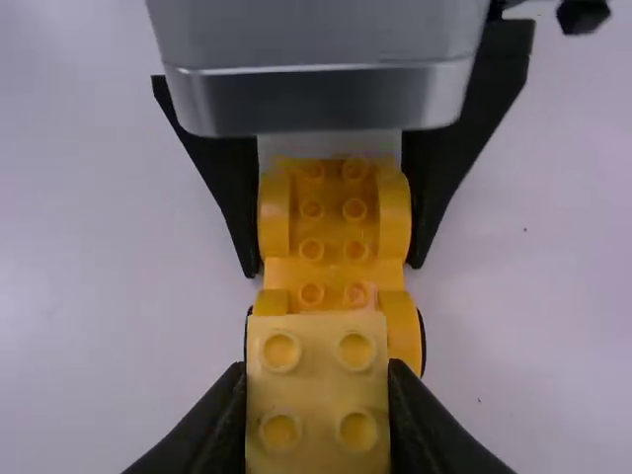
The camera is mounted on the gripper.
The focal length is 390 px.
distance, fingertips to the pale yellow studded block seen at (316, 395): 0.7 centimetres
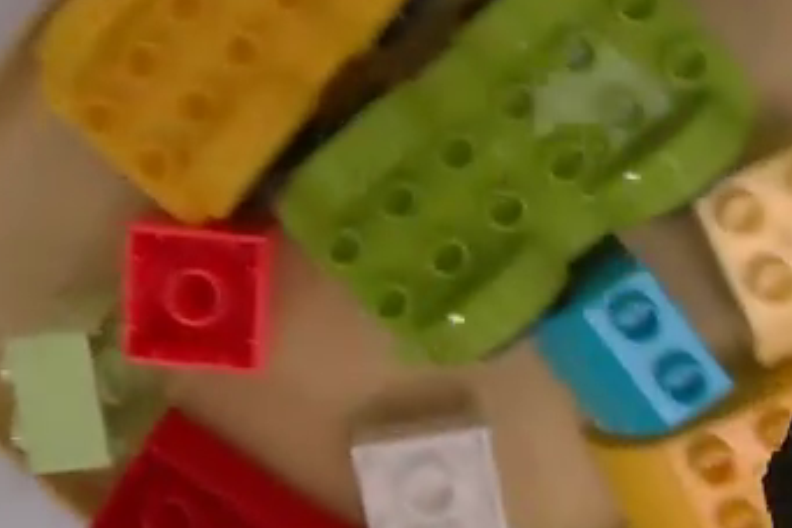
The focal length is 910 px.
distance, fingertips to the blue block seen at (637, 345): 11.9 centimetres
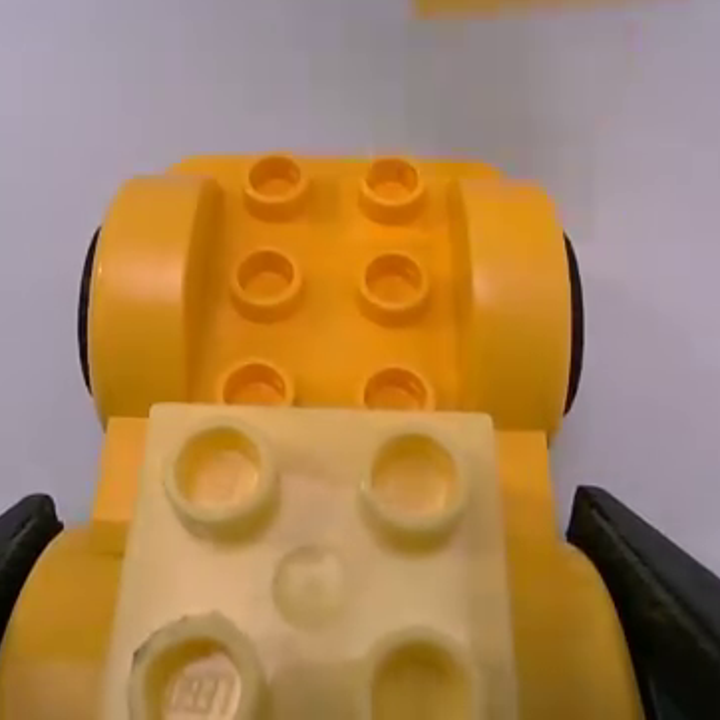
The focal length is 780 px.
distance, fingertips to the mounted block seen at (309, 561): 3.1 centimetres
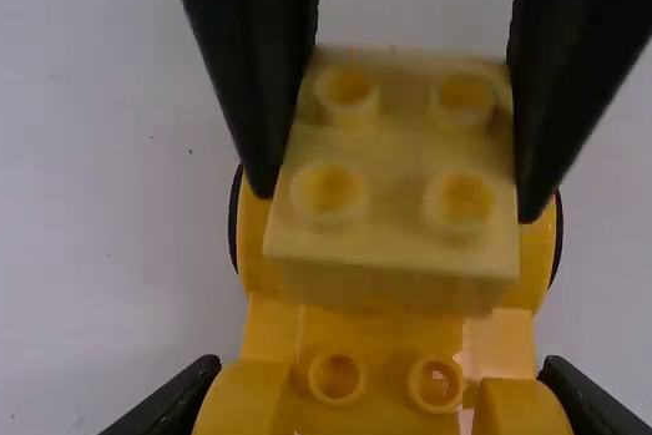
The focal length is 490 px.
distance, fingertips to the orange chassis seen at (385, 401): 1.4 centimetres
